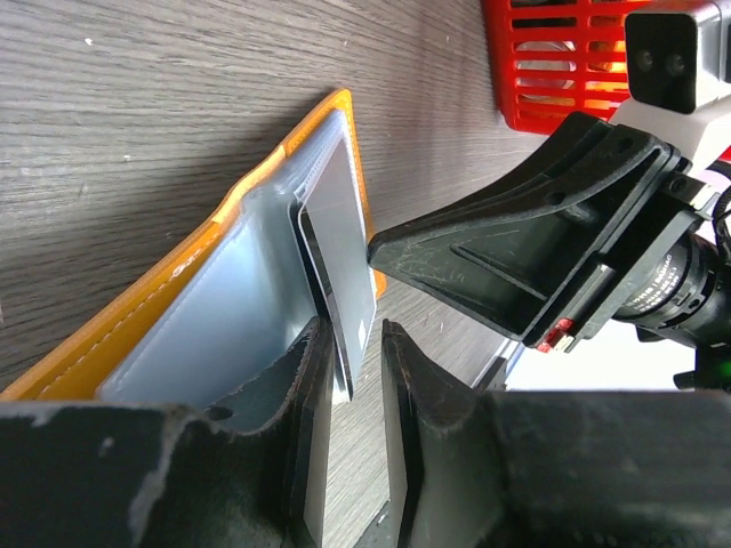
If I'm looking through this camera, how far away is the surface at (67, 279)? Looks like 10.4 centimetres.
Find the distance between the surface at (601, 271) and the surface at (707, 274). I'd say 7.3 centimetres.
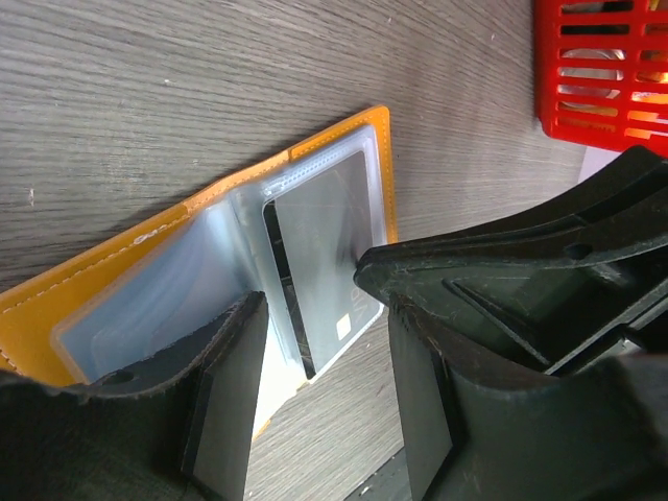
If I'm looking through this camera, how far away is the surface at (648, 188)? Looks like 14.5 centimetres.
Find the distance between the surface at (525, 331) and the surface at (207, 197). I'd say 12.4 centimetres.
